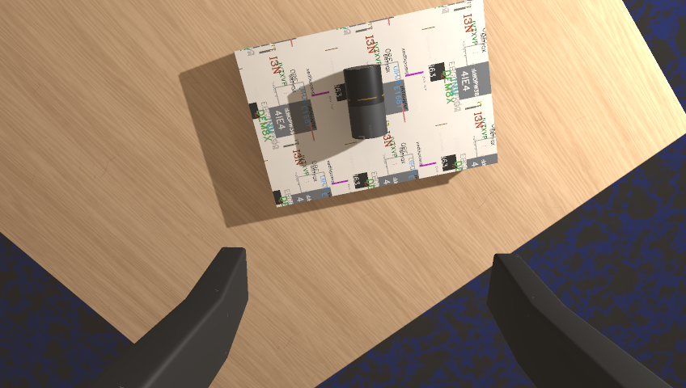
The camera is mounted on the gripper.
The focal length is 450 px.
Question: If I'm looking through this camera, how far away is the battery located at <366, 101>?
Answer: roughly 15.3 inches

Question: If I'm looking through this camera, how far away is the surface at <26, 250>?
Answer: roughly 19.6 inches

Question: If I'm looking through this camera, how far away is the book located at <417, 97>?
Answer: roughly 16.6 inches

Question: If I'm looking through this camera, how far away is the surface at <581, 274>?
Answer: roughly 60.8 inches

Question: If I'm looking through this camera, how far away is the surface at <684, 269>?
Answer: roughly 60.9 inches

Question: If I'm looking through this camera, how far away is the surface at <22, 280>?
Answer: roughly 59.3 inches

